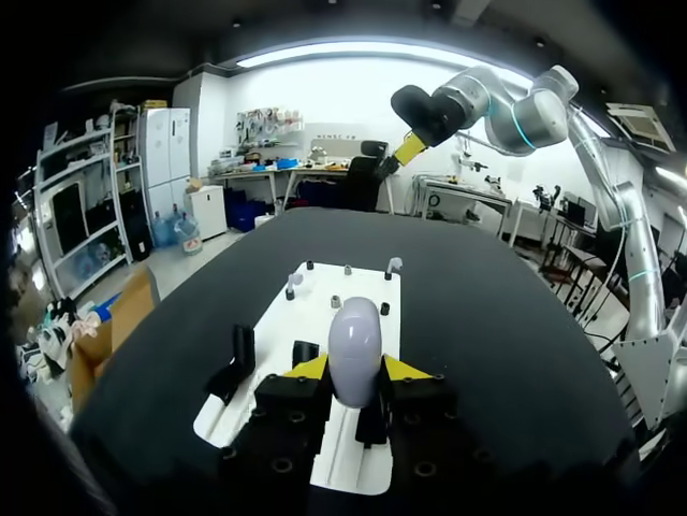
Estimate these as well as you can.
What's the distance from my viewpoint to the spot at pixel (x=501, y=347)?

It's 0.23 m away.

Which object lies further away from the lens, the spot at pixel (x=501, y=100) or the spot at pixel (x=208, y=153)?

The spot at pixel (x=208, y=153) is the farther one.

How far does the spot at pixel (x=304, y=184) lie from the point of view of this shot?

The depth is 2.57 m.

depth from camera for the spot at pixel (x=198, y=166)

The depth is 2.45 m.

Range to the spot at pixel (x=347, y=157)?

About 2.80 m from the camera.

